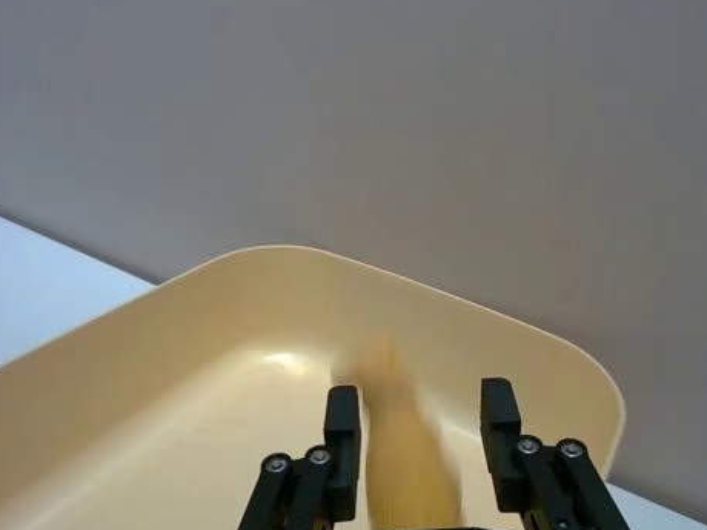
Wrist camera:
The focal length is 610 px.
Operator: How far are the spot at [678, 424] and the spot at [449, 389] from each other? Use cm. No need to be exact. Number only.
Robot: 12
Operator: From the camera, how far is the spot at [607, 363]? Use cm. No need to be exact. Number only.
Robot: 30
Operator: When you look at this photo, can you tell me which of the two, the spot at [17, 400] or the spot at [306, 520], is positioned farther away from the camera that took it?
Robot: spot at [17, 400]
